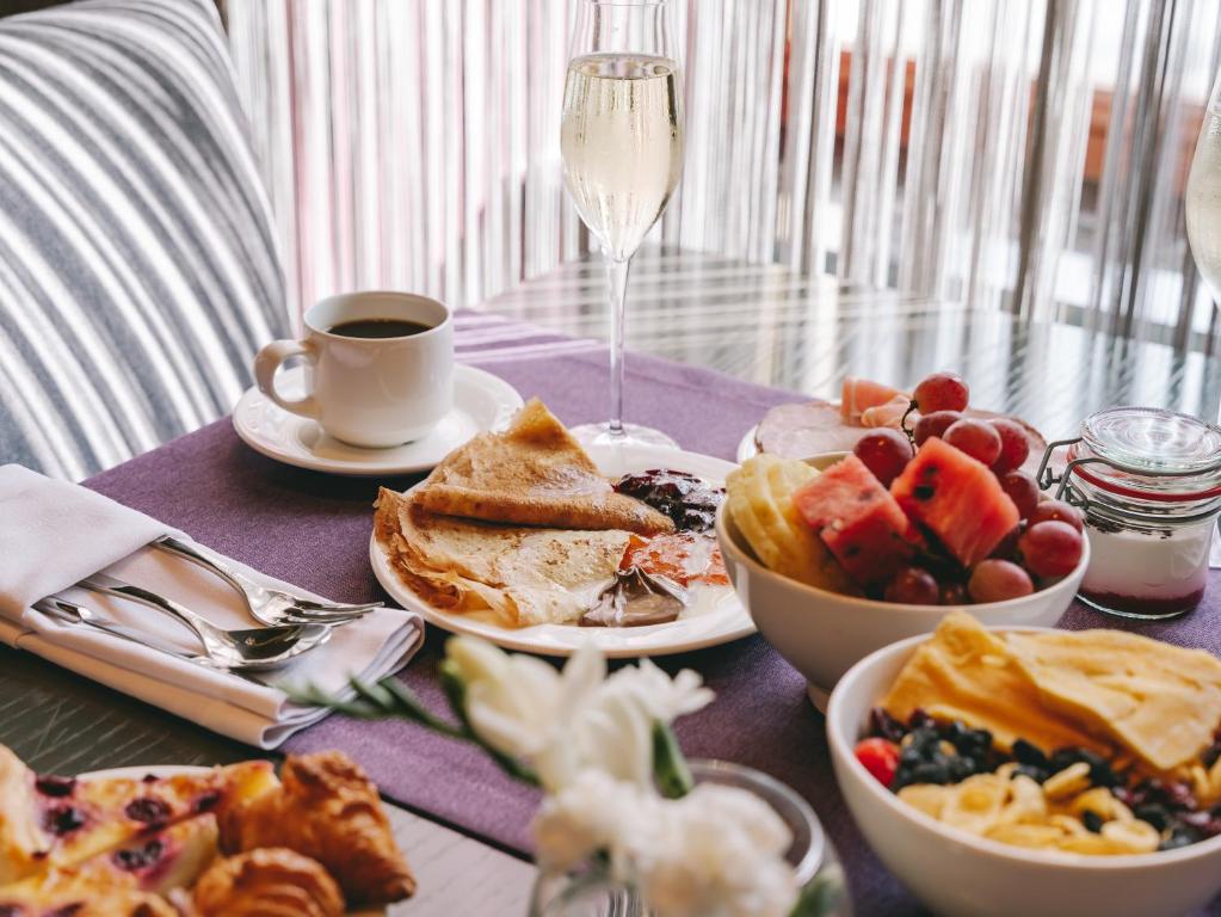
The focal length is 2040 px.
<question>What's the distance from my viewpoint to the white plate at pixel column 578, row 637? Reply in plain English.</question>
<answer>The white plate at pixel column 578, row 637 has a depth from the camera of 108.6 centimeters.</answer>
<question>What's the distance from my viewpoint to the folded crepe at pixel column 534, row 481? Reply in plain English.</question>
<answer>The folded crepe at pixel column 534, row 481 has a depth from the camera of 124.9 centimeters.</answer>
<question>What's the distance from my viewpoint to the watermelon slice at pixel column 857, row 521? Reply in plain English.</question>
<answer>The watermelon slice at pixel column 857, row 521 has a depth from the camera of 97.7 centimeters.</answer>
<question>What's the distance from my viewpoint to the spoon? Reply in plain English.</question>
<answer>The spoon has a depth from the camera of 107.5 centimeters.</answer>
